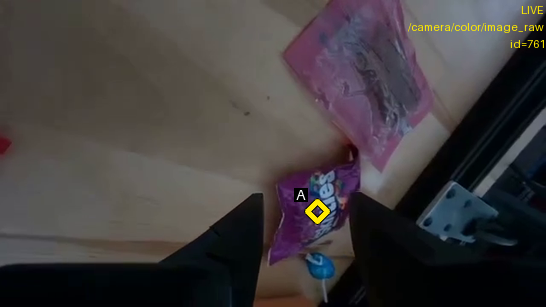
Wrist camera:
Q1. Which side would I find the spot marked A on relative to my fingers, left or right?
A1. Right, judging by the image.

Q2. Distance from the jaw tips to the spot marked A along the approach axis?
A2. Roughly 5.2 cm ahead of the tips.

